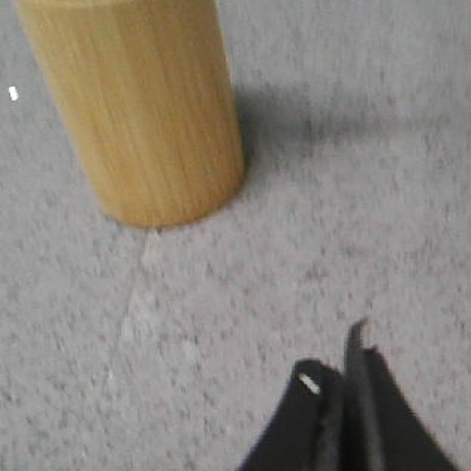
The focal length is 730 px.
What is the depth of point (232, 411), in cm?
29.7
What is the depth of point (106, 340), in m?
0.325
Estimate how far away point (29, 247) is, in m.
0.367
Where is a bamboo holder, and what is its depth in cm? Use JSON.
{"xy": [127, 41], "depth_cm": 28.9}
